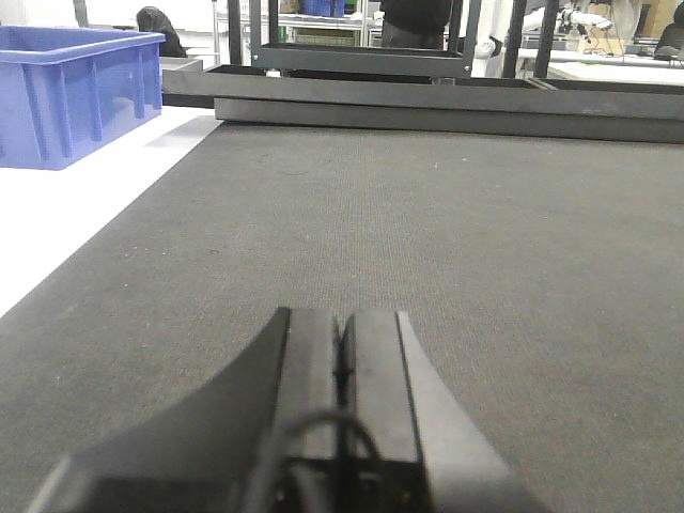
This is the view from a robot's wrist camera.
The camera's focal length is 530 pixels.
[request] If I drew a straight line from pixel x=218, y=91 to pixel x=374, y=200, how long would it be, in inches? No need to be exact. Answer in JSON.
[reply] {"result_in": 18}
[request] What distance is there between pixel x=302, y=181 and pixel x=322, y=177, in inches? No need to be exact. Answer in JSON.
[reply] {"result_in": 1}
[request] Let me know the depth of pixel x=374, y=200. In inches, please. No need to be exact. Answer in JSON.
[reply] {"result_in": 25}
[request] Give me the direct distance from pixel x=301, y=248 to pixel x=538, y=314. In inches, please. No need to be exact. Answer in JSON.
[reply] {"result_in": 8}
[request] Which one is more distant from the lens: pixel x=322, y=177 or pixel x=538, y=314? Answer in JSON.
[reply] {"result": "pixel x=322, y=177"}
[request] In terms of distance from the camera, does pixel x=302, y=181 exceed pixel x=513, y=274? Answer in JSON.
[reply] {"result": true}
